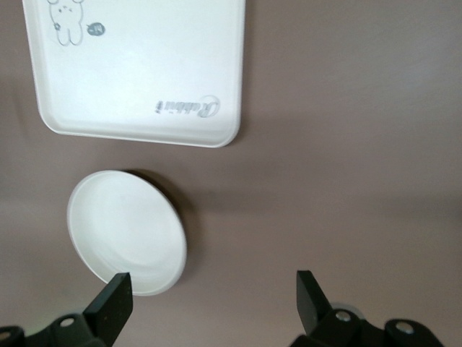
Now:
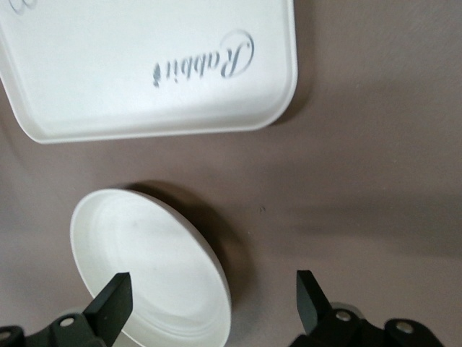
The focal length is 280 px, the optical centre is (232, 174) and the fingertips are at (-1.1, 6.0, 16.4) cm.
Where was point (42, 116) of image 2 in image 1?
[62, 114]
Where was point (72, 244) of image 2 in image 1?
[69, 212]
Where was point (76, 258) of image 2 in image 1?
[71, 224]
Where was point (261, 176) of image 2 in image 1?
[215, 174]
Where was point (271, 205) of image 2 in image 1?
[218, 192]
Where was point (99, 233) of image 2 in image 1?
[92, 203]
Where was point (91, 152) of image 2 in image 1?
[98, 145]
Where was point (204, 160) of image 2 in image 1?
[180, 160]
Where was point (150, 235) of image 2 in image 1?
[133, 206]
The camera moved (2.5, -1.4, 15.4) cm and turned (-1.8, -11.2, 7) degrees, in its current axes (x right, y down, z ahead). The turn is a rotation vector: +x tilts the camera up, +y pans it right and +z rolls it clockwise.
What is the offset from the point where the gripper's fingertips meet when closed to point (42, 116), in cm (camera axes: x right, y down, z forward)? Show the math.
Same point in image 1: (62, 114)
Lens distortion: small
Corrected for the turn = (62, 114) rotated by (1.8, 11.2, -7) degrees = (123, 127)
Parallax in x = 123 − 42 = 81 px
Pixels from centre = 123 − 232 = -109 px
Depth = (focal length × move right − pixels from centre × move ahead) / parallax = (280 × 2.5 − (-109) × 15.4) / 81 = (700 − (-1678.6)) / 81 = 2378.6 / 81 = 29.4 cm
Right of the camera ≈ -20.2 cm
Down from the camera ≈ -6.1 cm
From the fingertips = (right, down, depth) − fingertips = (-20.2, -6.1, 29.4) − (-1.1, 6.0, 16.4) = (-19.1, -12.1, 13.0) cm
Between the fingers? no
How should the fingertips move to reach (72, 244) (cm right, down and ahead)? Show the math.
Same point in image 1: (69, 212)
Lens distortion: small
Corrected for the turn = (69, 212) rotated by (1.8, 11.2, -7) degrees = (141, 215)
Parallax in x = 141 − 72 = 69 px
Pixels from centre = 141 − 232 = -91 px
Depth = (focal length × move right − pixels from centre × move ahead) / parallax = (280 × 2.5 − (-91) × 15.4) / 69 = (700 − (-1401.4)) / 69 = 2101.4 / 69 = 30.5 cm
Right of the camera ≈ -17.7 cm
Down from the camera ≈ 7.7 cm
From the fingertips = (right, down, depth) − fingertips = (-17.7, 7.7, 30.5) − (-1.1, 6.0, 16.4) = (-16.6, 1.7, 14.1) cm
Between the fingers? no
